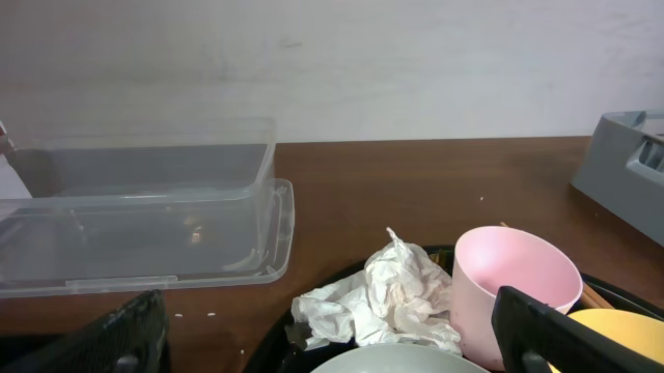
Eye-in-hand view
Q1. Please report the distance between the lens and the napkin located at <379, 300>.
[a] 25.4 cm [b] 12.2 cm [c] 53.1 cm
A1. [a]

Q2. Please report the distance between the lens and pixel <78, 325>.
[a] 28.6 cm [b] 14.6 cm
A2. [a]

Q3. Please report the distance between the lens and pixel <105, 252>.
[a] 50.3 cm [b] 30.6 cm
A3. [b]

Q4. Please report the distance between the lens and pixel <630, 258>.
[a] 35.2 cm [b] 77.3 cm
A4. [a]

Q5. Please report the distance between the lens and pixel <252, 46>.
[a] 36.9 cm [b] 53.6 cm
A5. [b]

